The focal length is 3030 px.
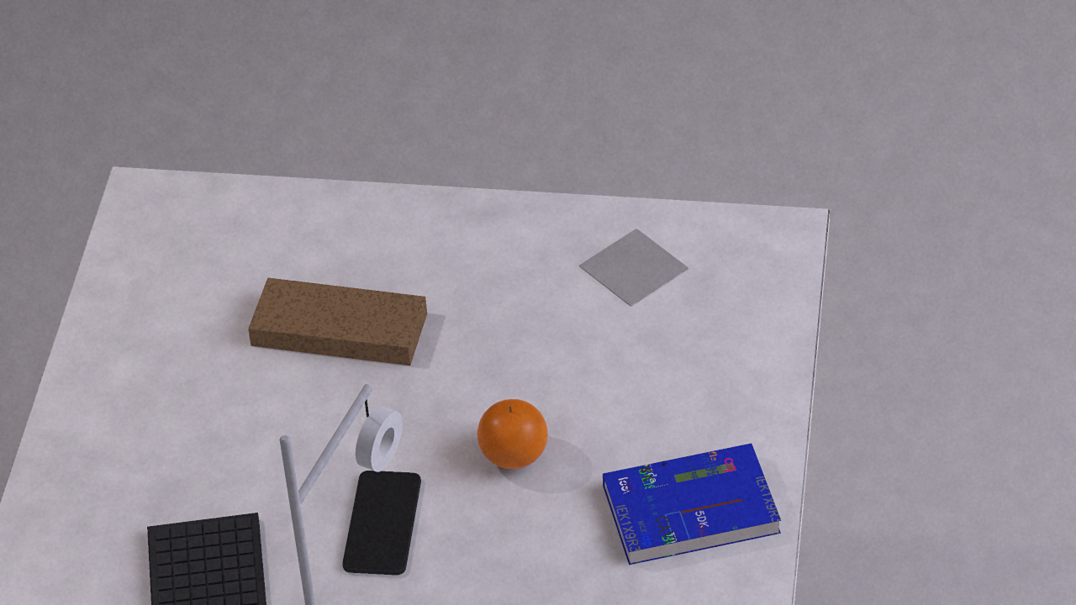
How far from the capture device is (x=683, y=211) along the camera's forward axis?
389.2cm

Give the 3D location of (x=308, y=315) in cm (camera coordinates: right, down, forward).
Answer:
(-28.4, 1.6, 374.4)

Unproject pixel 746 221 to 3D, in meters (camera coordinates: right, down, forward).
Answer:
(0.267, -0.104, 3.874)

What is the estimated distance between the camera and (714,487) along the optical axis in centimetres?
353.0

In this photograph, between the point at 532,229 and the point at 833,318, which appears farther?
the point at 833,318

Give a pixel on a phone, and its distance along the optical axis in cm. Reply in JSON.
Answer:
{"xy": [382, 523], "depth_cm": 353.5}

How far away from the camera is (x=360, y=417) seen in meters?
3.665

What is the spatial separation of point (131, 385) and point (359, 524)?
37.8 cm

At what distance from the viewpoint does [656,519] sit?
350.0 cm

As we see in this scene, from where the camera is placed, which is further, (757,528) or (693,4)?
(693,4)

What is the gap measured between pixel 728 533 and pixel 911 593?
3.900 ft

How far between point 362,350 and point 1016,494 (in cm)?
142.4

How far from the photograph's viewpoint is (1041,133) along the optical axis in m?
5.319

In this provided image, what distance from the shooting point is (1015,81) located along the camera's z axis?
5.418 m

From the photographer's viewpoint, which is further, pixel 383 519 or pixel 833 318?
pixel 833 318

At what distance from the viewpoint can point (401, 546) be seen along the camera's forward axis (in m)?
3.508

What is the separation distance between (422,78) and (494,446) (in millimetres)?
2032

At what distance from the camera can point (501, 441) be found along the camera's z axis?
11.628 ft
